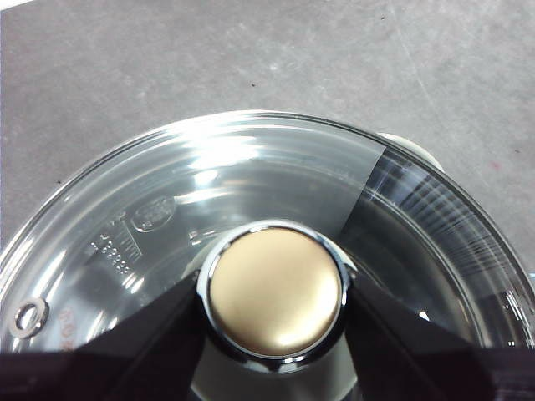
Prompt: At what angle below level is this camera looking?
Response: around 58°

